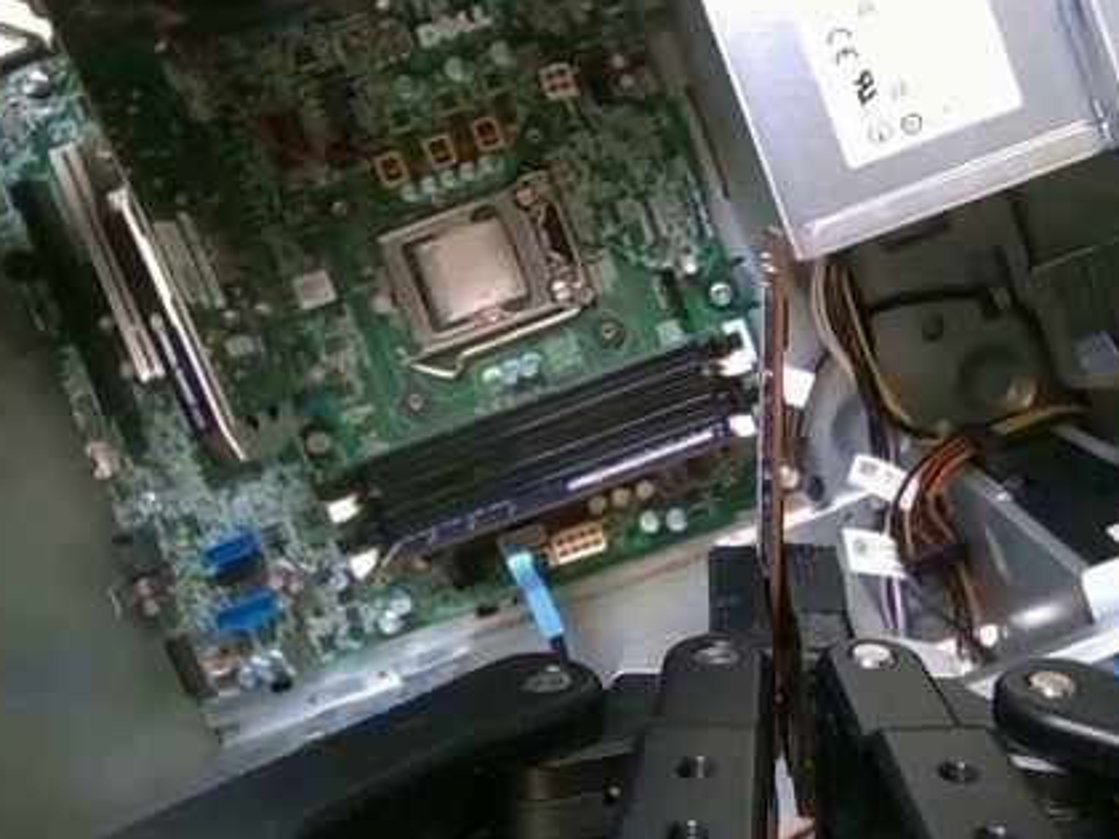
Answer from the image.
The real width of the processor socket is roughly 6.6 cm.
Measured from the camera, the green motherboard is 37.3 cm away.
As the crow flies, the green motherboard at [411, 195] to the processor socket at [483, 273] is 3.7 cm.
